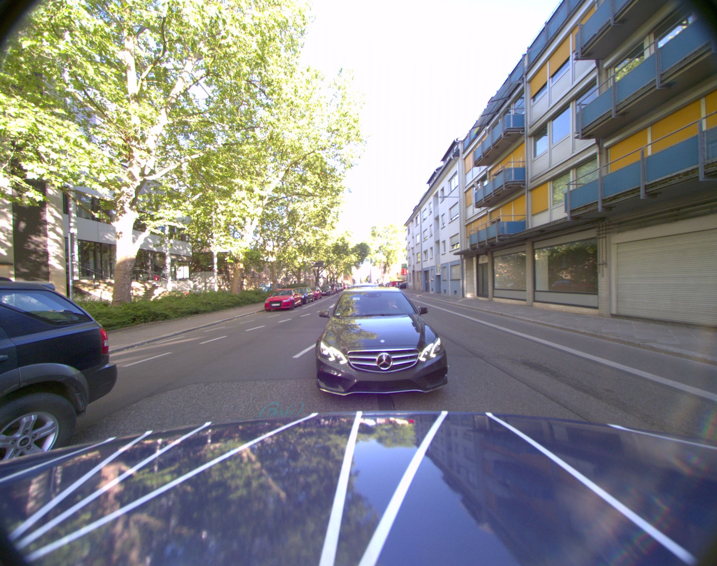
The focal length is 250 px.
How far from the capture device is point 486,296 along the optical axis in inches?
705

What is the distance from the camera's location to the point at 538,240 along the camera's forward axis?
12.2 metres

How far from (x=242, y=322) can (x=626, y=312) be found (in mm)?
15360

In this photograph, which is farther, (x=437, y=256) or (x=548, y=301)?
(x=437, y=256)

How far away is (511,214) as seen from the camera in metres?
14.6

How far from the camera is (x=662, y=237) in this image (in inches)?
288

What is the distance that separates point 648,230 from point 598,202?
5.63ft

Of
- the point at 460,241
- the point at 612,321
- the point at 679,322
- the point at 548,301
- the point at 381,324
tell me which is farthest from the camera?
the point at 460,241

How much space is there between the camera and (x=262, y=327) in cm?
1075

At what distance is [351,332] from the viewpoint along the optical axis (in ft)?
12.8

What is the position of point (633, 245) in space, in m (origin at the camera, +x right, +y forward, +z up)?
(8.82, 8.12, 1.29)

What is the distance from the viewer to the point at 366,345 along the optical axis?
3297mm

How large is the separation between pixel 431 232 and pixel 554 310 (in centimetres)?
2184

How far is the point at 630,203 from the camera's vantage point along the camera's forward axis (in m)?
6.78

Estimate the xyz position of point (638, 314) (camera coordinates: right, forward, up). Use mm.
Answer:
(8878, 8039, -900)

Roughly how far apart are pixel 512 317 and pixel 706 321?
16.6ft

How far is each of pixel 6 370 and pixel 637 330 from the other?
12253 mm

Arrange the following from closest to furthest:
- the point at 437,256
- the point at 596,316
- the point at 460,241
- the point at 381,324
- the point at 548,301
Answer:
the point at 381,324
the point at 596,316
the point at 548,301
the point at 460,241
the point at 437,256

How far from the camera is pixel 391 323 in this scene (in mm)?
4373

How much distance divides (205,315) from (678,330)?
1876cm

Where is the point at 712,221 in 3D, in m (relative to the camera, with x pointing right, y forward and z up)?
(8.78, 6.26, 1.59)

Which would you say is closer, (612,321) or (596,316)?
(612,321)

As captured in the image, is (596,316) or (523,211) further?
(523,211)
